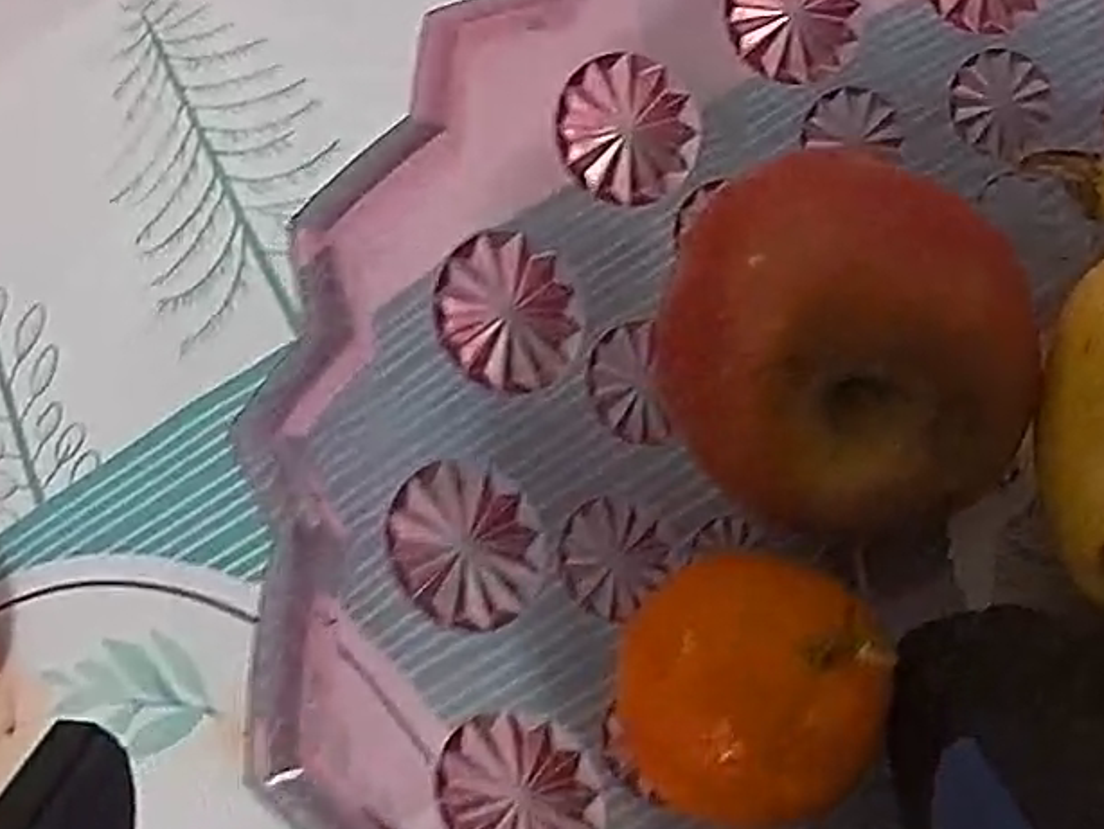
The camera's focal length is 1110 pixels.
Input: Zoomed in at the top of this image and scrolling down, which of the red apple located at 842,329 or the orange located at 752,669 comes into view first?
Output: The red apple
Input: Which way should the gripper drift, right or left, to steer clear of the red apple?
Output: Left
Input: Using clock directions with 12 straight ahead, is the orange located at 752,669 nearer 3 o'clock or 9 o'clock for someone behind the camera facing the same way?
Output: 3 o'clock
